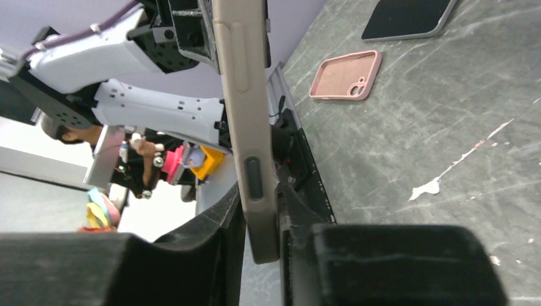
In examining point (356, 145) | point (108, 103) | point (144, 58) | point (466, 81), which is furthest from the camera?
point (108, 103)

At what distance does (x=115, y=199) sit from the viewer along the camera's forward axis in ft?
9.635

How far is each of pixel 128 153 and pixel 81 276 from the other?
1.574m

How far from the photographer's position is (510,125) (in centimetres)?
23.4

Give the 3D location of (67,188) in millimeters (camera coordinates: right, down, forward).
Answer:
(-2230, 392, 2934)

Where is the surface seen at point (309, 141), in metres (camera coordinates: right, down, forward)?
(0.061, -0.018, 0.493)

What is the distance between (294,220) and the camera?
0.295ft

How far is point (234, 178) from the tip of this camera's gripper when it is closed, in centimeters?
59.9

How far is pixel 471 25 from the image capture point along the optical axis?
11.58 inches

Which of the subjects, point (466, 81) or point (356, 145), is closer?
point (466, 81)

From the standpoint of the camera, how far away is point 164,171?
1.497 meters

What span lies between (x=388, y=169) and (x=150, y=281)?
1.065 feet

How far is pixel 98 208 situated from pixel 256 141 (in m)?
3.332

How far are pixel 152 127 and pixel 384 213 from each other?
37.2 centimetres

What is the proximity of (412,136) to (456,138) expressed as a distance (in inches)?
1.94

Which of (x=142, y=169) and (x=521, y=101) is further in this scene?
(x=142, y=169)

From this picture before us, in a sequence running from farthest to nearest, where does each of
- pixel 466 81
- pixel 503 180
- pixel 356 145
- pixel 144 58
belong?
pixel 356 145
pixel 144 58
pixel 466 81
pixel 503 180

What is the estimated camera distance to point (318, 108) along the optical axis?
1.663ft

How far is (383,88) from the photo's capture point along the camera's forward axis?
37.9cm

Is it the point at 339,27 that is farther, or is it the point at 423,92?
the point at 339,27

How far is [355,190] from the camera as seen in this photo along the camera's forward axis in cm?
36.3

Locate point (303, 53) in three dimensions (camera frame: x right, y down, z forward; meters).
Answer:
(0.065, -0.224, 0.633)

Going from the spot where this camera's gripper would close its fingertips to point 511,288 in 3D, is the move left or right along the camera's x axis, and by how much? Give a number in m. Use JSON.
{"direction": "right", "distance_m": 0.178}

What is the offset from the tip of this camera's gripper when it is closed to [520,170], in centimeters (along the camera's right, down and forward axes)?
(20.0, -0.4, 6.8)

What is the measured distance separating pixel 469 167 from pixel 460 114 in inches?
2.22

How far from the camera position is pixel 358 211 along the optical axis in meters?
0.346

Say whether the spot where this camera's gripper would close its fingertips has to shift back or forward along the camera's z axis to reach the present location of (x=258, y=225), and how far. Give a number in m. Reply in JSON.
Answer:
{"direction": "back", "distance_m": 0.045}
